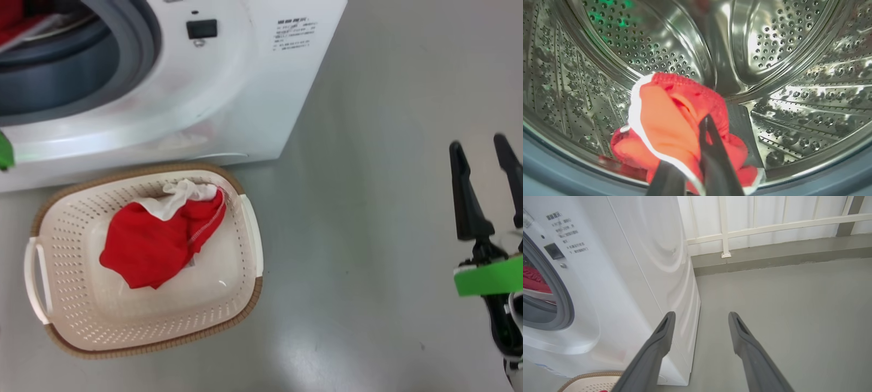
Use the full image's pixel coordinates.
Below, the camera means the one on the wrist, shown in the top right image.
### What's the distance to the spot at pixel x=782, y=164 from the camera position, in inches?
8.1 in

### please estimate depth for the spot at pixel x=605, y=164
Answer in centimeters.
21.8 cm

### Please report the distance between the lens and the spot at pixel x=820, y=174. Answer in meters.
0.171 m

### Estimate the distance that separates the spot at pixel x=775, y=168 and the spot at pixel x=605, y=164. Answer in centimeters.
16.8 cm

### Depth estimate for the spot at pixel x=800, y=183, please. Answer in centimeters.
17.7 cm

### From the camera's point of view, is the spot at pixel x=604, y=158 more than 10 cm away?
Yes

